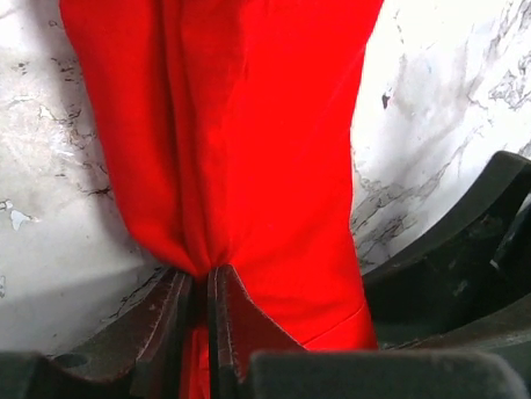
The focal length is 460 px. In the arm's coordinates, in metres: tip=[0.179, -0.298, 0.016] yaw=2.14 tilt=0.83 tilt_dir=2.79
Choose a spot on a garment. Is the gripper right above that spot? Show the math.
Garment: pixel (222, 88)
Going straight down, the gripper lands at: (187, 265)
Gap right in the image ≈ -0.008 m, ignoring height (the point only appears right of the landing spot because of the viewpoint)
Gap up in the image ≈ 0.061 m
Image right, in the arm's axes = (cos(yaw), sin(yaw)) = (cos(2.14), sin(2.14)) = (-0.539, 0.842)
Image up, in the arm's axes = (-sin(yaw), cos(yaw)) = (-0.842, -0.539)
Move = gap right * image right + gap up * image up = -0.008 * (-0.539, 0.842) + 0.061 * (-0.842, -0.539) = (-0.047, -0.040) m
Target = tip + move = (0.179, -0.298) + (-0.047, -0.040) = (0.132, -0.338) m
Distance to move = sqrt((-0.047)^2 + (-0.040)^2) = 0.062 m
Lined up (within 0.02 m)? 0.062 >= 0.02, so no
